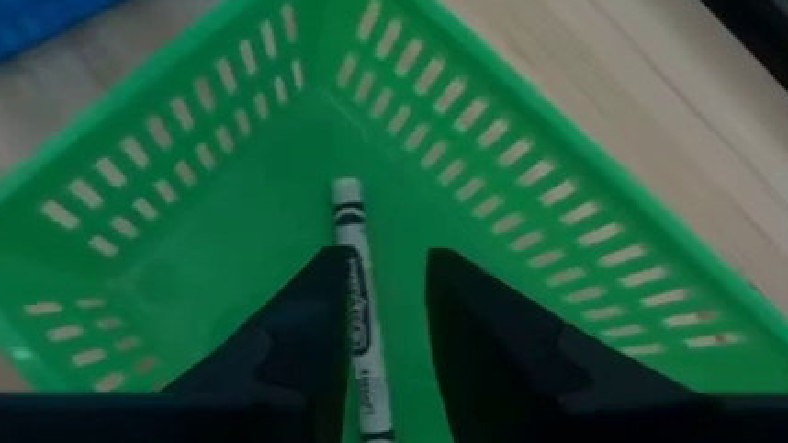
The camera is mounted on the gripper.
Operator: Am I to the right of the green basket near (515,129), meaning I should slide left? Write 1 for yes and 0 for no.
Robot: 0
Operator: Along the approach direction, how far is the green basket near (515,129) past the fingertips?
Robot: Approx. 1.6 inches
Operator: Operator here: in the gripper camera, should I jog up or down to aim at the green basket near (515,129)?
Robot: Up
